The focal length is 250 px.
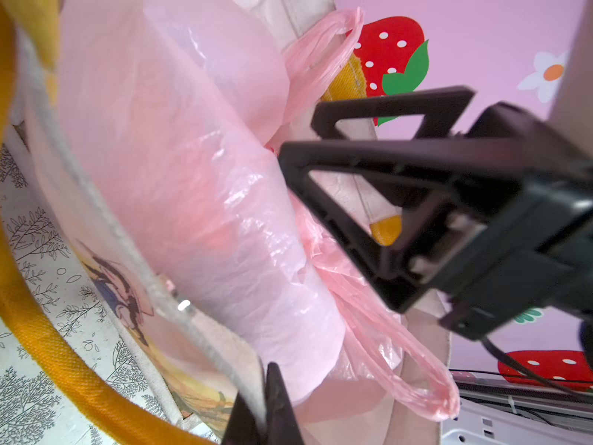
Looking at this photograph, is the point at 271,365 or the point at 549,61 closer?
the point at 271,365

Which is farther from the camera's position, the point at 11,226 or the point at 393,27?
the point at 393,27

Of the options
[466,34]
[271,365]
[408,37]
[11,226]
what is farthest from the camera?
[408,37]

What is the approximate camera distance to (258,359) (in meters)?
0.082

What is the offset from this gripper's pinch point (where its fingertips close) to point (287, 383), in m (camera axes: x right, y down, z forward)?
(0.009, 0.021, 0.031)

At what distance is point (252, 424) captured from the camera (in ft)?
0.204

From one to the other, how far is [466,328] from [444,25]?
20.32 inches

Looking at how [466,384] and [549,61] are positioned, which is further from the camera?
[466,384]

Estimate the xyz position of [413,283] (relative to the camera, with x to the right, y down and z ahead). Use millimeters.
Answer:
(45, 23, 105)

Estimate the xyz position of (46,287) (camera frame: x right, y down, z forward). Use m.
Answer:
(-0.213, 0.051, 0.182)

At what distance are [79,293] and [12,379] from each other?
6.9cm

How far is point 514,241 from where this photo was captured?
0.083 meters

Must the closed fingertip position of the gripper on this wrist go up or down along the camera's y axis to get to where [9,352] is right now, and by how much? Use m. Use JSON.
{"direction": "down", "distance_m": 0.038}

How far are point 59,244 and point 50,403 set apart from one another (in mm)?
122

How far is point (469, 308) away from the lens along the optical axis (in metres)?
0.101

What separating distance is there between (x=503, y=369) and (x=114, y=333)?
737mm

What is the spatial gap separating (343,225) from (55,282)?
0.809 feet

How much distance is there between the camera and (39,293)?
0.178m

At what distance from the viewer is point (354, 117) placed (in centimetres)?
14.6

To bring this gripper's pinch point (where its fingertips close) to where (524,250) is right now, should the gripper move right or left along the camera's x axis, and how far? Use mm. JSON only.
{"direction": "right", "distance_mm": 81}

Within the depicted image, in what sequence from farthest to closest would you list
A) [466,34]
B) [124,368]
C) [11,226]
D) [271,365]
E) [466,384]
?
[466,384] → [466,34] → [124,368] → [11,226] → [271,365]

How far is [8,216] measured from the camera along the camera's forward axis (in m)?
0.174

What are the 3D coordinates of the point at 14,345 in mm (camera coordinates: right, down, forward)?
(-219, 89, 160)

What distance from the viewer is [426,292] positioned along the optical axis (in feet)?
0.333

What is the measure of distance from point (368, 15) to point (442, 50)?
146 mm

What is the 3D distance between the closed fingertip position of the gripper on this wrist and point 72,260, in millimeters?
220

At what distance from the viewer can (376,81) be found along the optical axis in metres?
0.526
